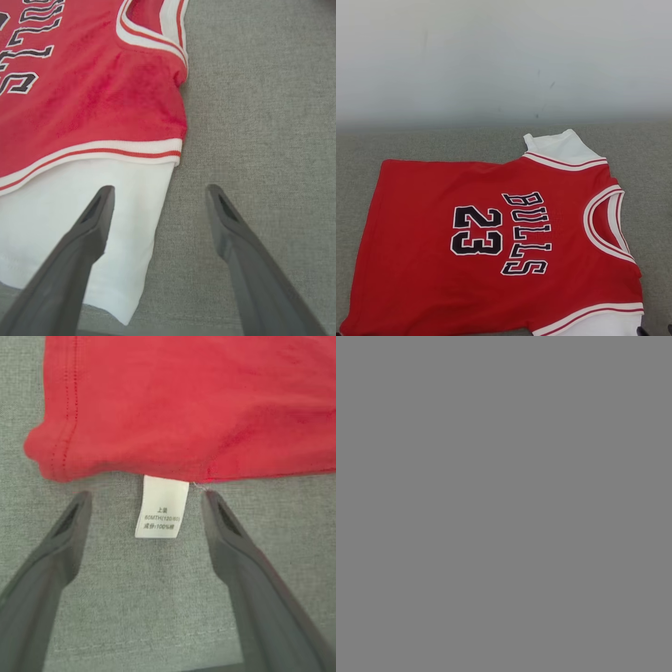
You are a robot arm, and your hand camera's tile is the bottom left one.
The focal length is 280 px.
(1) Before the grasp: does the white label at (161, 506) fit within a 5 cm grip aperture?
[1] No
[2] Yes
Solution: 2
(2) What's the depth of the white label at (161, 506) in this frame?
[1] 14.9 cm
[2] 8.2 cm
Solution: 1
